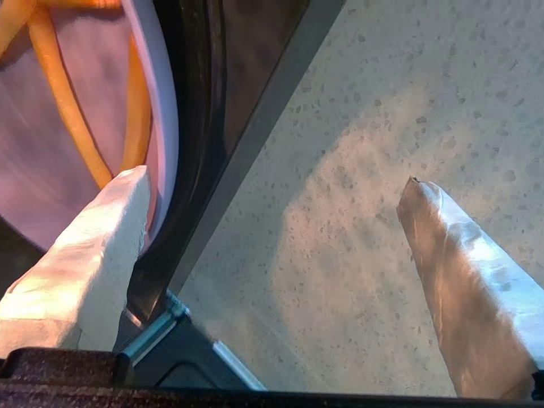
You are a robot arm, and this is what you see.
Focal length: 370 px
Pixel (294, 199) to the fries at (70, 113), how far, in mm?
124

Which is closer: the fries at (70, 113), pixel (352, 20)?
pixel (352, 20)

depth from camera for pixel (306, 386)
In mm, please.
284

please estimate depth for pixel (237, 295)
In mm, please.
265

please estimate depth for pixel (82, 93)
In mm, please.
174

Compared with pixel (372, 105), is pixel (340, 262) farther from the camera?
Yes

please estimate depth for pixel (294, 199)
In mm, please.
198

